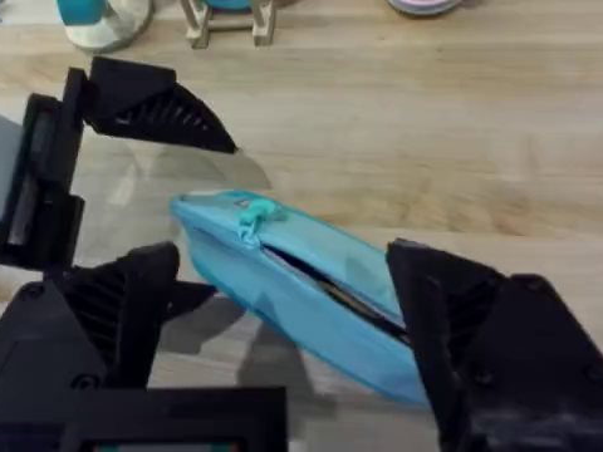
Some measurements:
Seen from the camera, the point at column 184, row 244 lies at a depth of 38.0 cm.
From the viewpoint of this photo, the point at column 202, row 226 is 29.5 cm away.
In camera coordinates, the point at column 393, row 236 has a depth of 35.9 cm.
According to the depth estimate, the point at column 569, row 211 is 34.8 cm from the camera.
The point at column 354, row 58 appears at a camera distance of 42.9 cm.
